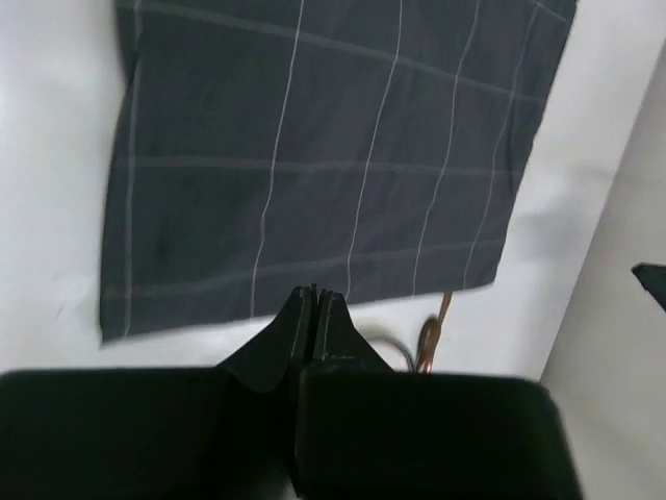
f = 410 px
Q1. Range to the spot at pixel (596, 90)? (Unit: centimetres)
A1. 55.1 cm.

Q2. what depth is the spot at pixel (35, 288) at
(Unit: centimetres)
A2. 24.1 cm.

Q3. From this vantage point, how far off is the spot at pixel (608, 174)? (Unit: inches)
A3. 26.4 in.

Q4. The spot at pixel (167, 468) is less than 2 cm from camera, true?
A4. No.

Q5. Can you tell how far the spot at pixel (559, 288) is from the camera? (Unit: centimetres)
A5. 71.1 cm.

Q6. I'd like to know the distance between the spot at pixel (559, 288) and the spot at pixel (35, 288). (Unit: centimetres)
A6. 74.3 cm.

